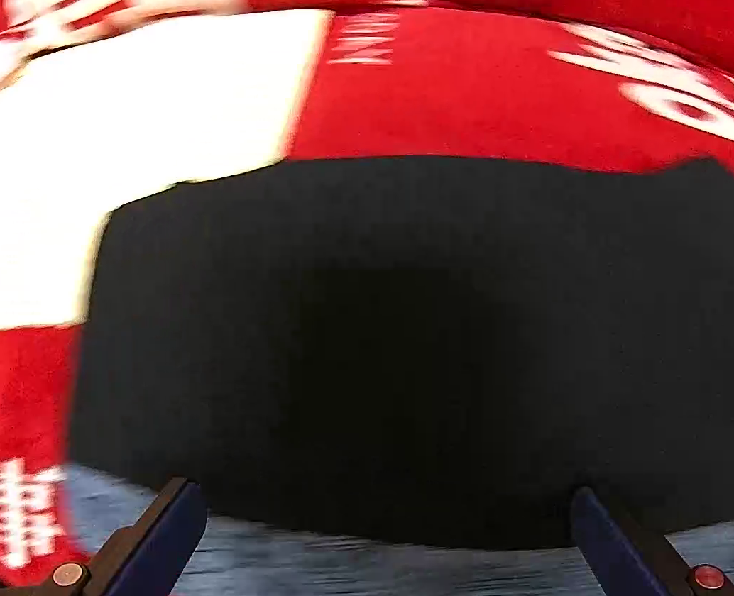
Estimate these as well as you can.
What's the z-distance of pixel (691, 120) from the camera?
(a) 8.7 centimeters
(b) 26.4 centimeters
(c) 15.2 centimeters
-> (b)
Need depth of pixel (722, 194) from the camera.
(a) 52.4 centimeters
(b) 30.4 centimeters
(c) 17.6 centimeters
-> (c)
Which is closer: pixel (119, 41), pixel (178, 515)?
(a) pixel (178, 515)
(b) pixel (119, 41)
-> (a)
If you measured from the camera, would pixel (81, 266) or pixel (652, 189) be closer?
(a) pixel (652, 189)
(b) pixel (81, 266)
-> (a)
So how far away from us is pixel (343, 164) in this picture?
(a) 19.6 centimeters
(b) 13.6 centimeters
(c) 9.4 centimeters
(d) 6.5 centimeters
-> (a)
